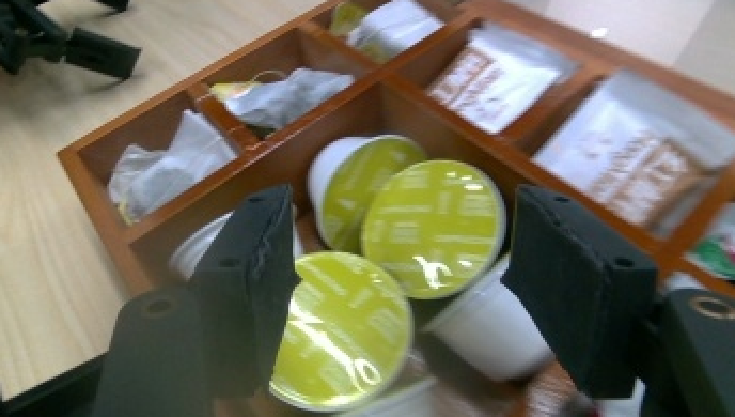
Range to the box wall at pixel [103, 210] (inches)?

6.8

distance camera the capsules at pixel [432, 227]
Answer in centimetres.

16.7

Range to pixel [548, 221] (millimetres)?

85

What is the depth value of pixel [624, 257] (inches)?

2.8

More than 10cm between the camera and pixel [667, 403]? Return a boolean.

False

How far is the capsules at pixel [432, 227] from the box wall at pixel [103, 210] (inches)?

4.8

